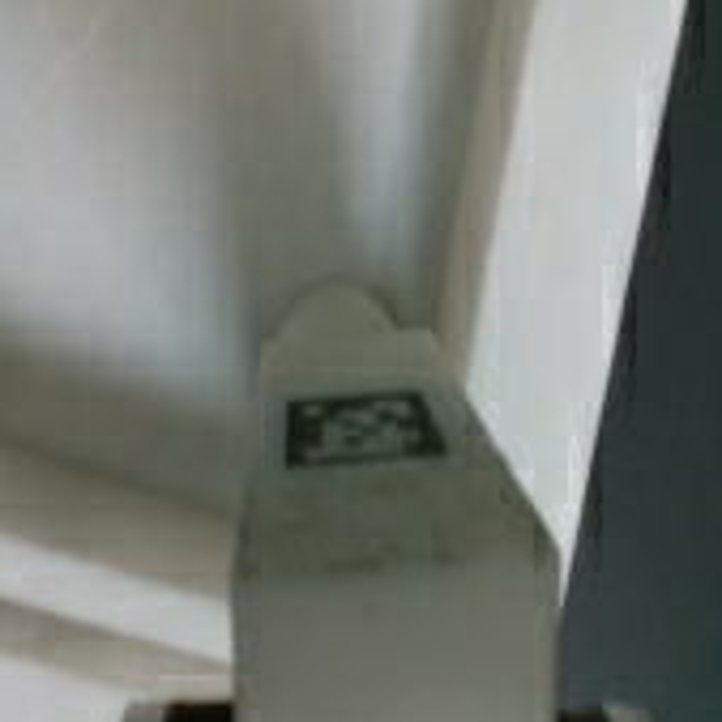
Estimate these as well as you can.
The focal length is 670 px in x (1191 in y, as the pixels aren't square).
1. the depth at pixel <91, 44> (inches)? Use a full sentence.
Measured from the camera, pixel <91, 44> is 5.3 in away.
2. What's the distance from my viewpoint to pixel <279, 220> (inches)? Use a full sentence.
The distance between the camera and pixel <279, 220> comes out to 5.7 in.
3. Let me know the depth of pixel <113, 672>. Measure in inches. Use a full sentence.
The range from the camera to pixel <113, 672> is 5.0 in.
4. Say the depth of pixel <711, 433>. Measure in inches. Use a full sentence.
Measured from the camera, pixel <711, 433> is 6.7 in away.
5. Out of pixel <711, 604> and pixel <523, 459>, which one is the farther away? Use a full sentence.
When pixel <711, 604> and pixel <523, 459> are compared by camera distance, the farther is pixel <711, 604>.
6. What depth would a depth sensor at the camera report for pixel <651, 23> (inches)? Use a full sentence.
The image puts pixel <651, 23> at a depth of 4.9 in.
